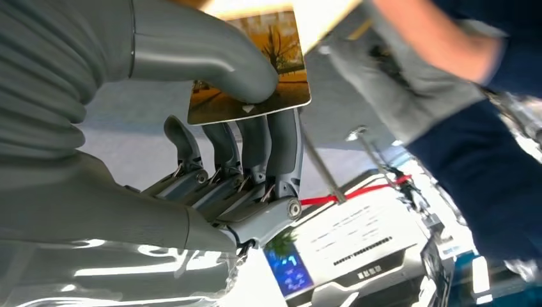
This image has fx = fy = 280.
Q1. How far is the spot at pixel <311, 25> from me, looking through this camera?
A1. roughly 492 millimeters

